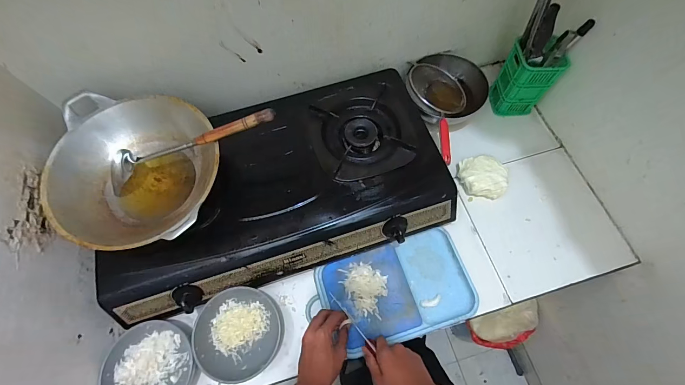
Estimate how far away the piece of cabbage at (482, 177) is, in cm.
76.6
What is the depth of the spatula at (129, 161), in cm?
58.5
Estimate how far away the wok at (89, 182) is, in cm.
59.8
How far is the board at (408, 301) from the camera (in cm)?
66.4
